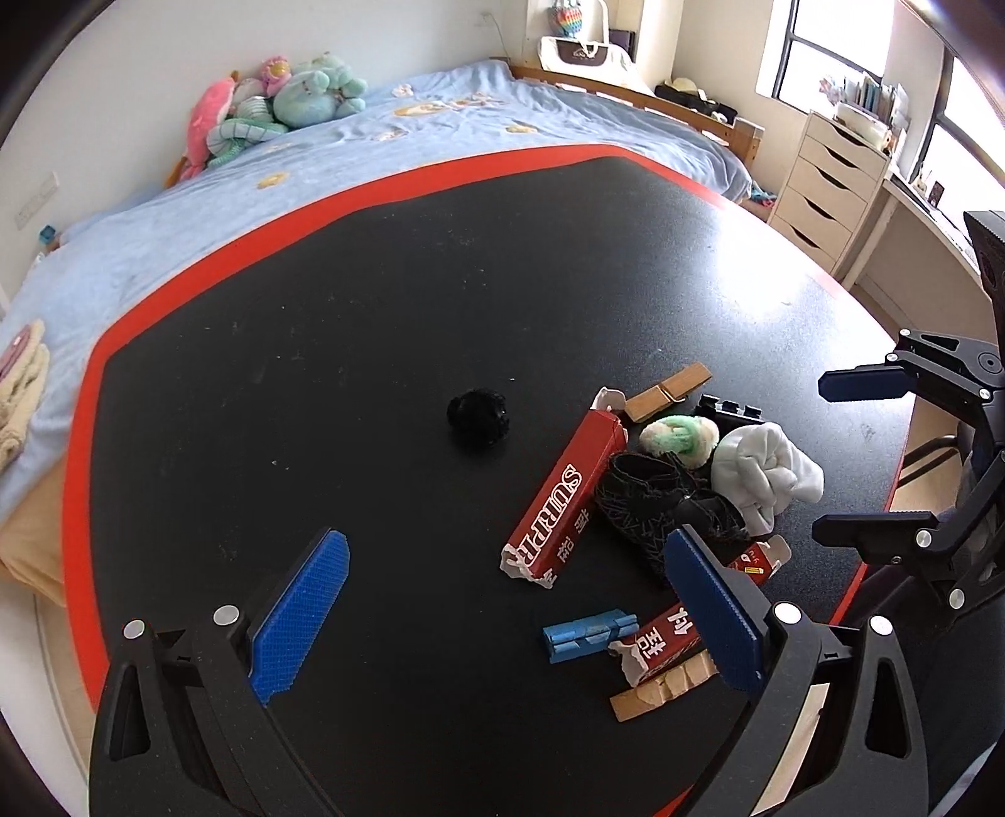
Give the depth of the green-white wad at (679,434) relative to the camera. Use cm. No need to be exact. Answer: ~16 centimeters
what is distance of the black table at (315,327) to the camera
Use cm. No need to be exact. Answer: ~22 centimeters
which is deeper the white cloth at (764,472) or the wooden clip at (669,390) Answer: the wooden clip
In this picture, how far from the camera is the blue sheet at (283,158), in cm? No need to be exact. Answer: ~62 centimeters
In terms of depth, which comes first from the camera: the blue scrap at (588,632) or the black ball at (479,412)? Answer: the blue scrap
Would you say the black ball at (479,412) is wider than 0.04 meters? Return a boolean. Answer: false
